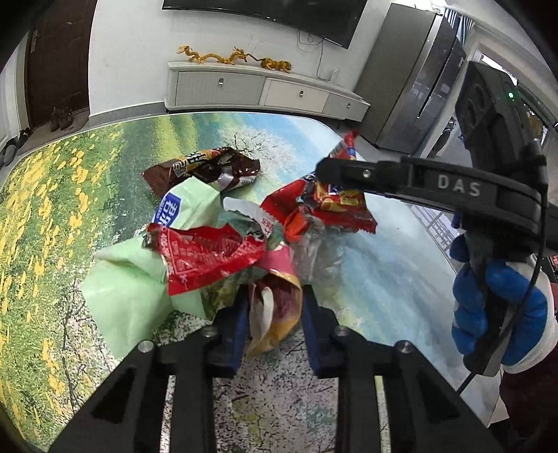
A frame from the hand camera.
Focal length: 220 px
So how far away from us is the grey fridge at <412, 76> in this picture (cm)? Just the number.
124.3
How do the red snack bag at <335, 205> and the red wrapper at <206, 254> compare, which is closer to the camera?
red wrapper
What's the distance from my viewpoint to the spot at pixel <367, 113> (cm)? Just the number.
182.4
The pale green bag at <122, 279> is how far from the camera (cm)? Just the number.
8.5
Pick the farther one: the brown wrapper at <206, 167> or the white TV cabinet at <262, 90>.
white TV cabinet
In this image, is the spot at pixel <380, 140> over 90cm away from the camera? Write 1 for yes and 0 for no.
1
